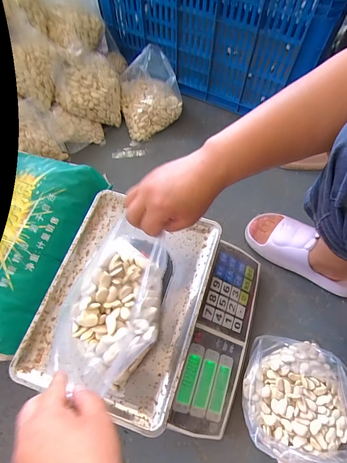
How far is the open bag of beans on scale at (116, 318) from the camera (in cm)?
41.1
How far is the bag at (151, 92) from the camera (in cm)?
71.1
